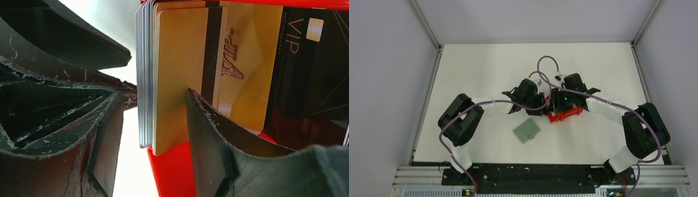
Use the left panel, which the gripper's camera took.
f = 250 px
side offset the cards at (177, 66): 1.2 cm right.
